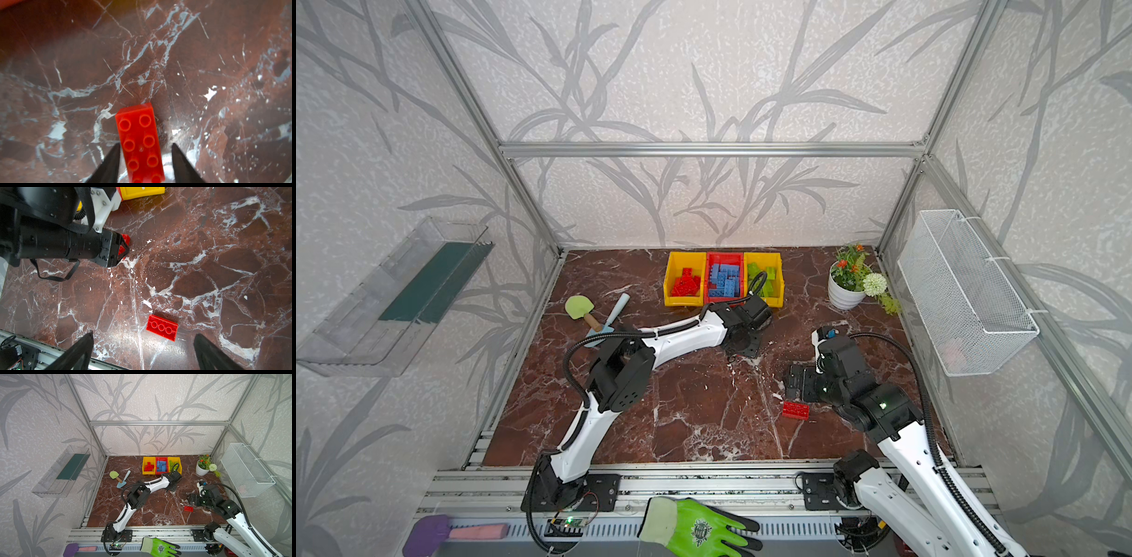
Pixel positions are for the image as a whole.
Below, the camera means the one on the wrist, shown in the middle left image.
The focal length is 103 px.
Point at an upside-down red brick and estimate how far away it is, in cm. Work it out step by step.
Location: (162, 328)
Endpoints: (147, 322), (176, 333)
Apparent size = √((176 − 147)² + (333 − 322)²) = 31 px
Physical size ≈ 6.5 cm
Distance = focal length × physical size / apparent size = 103 × 6.5 / 31 = 21.6 cm
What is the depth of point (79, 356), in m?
0.07
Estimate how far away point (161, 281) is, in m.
0.26
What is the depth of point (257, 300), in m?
0.20
